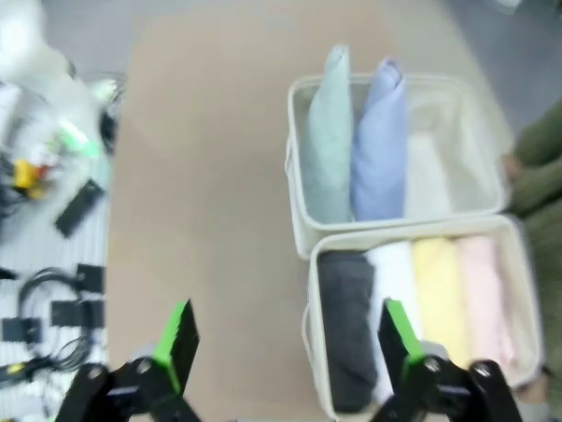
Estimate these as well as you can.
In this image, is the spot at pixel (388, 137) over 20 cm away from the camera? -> Yes.
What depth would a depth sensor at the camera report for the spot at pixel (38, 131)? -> About 76.1 cm from the camera.
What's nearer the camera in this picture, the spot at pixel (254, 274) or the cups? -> I can't tell, because I don't see any cups.
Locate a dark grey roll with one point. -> (345, 326)
